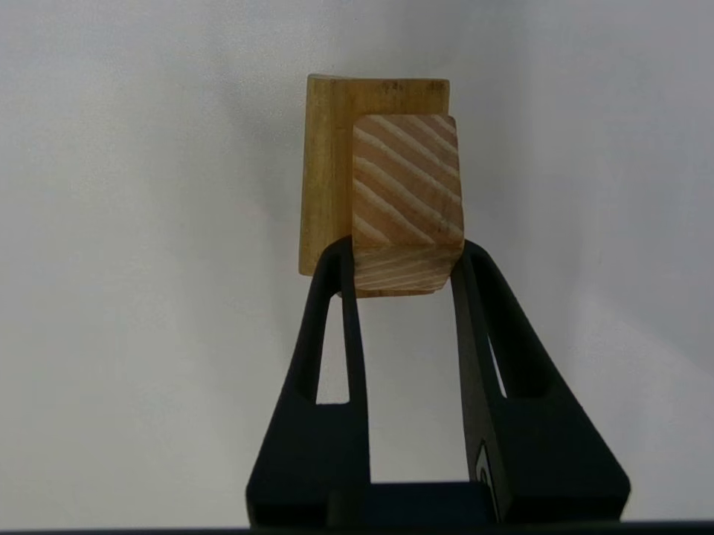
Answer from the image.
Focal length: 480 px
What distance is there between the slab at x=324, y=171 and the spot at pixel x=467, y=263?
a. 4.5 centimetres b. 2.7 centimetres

a.

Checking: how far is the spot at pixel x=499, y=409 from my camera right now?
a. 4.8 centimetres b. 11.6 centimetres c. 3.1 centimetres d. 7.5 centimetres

d.

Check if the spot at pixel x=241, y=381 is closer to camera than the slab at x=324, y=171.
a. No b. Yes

a.

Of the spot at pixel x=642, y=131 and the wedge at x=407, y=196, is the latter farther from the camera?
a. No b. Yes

a.

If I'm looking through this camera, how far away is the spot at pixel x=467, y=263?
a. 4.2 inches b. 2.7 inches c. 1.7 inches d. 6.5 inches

a.

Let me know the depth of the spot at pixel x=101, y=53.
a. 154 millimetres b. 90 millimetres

a.

